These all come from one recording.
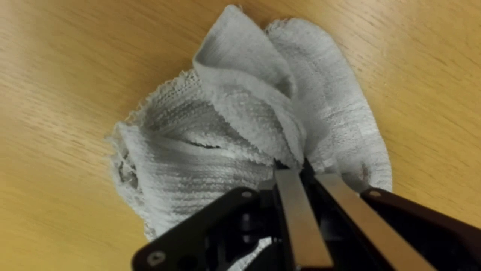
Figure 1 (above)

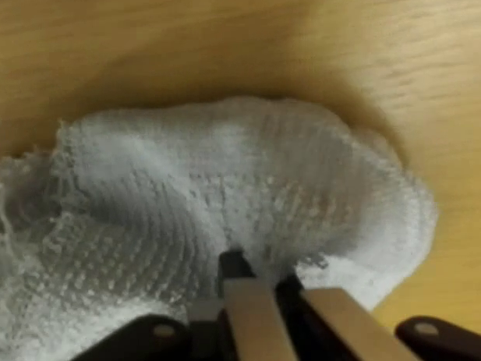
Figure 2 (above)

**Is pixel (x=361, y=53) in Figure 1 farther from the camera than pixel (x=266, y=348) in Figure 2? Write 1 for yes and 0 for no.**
1

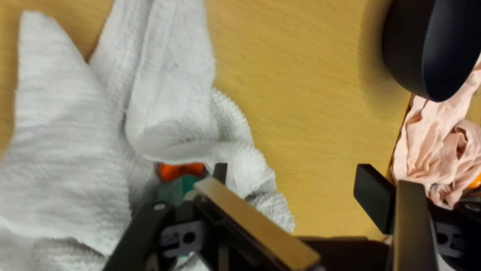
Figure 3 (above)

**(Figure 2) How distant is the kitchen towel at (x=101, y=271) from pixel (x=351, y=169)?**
About 3.2 in.

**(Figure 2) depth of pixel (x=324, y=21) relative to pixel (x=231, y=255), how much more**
About 1.1 in.

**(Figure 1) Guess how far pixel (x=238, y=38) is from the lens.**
About 6.4 in.

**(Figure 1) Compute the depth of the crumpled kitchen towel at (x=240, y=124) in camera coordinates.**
About 6.3 in.

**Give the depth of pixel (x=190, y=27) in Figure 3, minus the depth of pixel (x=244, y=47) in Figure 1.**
1.8 in.

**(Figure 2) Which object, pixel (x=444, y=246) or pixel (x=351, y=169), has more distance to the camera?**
Pixel (x=444, y=246).

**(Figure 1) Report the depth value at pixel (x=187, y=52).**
About 6.9 in.

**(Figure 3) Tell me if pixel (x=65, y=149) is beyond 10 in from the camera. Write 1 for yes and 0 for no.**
0

